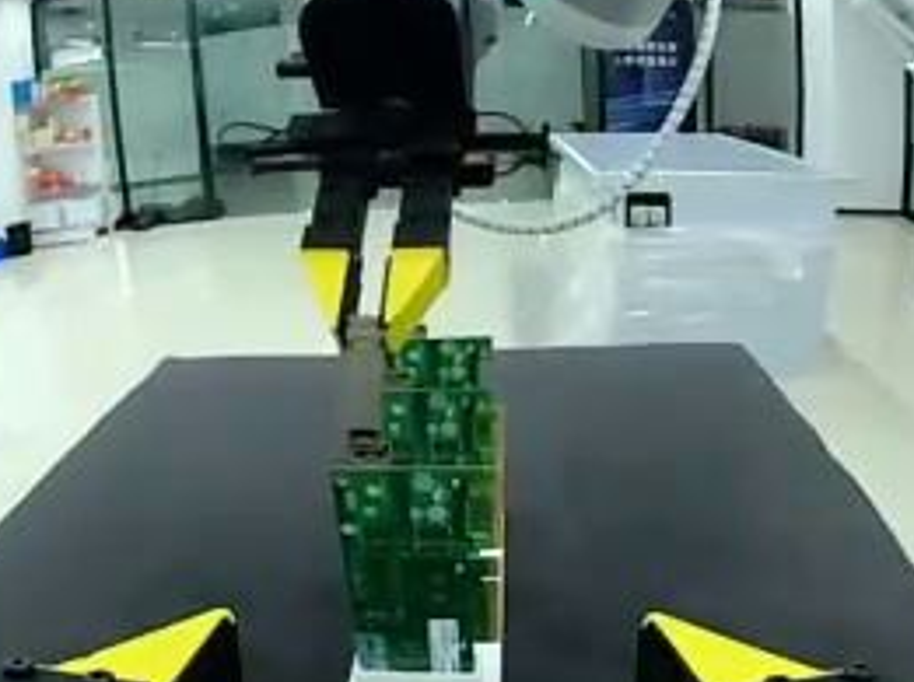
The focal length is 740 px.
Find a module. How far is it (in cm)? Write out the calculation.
Pixel: (425, 480)
Endpoints: (337, 503), (502, 503)
Apparent span = 502 − 337 = 165 px
Real span ≈ 6.9 cm
Depth = focal length × real span ÷ apparent span = 740 × 6.9 ÷ 165 = 30.9 cm
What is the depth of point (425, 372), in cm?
43.6
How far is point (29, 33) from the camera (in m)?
5.122
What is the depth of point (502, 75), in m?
5.058
